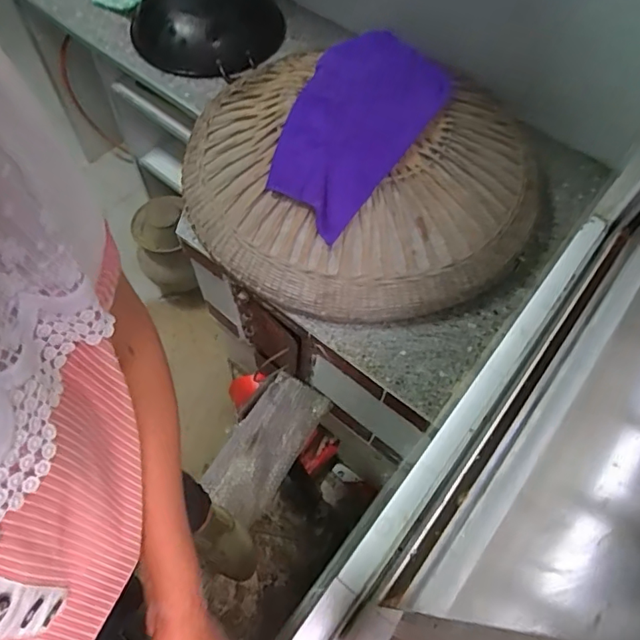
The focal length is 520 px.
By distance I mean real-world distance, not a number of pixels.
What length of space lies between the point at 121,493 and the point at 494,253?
969mm

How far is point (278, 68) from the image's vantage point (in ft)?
4.289

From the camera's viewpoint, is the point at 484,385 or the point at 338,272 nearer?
the point at 484,385

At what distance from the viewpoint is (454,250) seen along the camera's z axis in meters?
1.085

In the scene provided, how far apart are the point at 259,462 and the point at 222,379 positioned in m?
0.658

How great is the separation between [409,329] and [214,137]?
2.070 feet

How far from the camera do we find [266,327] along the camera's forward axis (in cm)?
128.7

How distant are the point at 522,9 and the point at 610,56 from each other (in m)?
0.217

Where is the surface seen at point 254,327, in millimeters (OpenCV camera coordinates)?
(-171, 19, 1350)

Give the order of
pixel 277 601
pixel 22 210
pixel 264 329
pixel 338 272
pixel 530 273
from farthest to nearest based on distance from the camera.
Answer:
pixel 277 601 > pixel 264 329 > pixel 530 273 > pixel 338 272 > pixel 22 210

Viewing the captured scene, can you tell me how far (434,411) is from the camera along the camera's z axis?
40.23 inches

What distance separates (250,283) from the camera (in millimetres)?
1097

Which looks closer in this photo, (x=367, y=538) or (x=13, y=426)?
(x=13, y=426)

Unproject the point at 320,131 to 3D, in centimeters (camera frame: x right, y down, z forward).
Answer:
(0.0, -38.1, 104.9)

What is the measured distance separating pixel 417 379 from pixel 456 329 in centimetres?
14.8

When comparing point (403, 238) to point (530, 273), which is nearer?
point (403, 238)

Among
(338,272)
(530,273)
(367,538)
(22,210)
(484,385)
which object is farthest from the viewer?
(530,273)

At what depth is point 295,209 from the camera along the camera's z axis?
107.0 cm

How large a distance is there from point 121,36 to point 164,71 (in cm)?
19.2

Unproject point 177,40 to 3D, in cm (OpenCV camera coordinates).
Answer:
(-39.2, -76.9, 140.8)

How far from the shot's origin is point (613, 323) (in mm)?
711

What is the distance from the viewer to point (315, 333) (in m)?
1.087

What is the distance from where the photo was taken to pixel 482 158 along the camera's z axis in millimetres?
1166
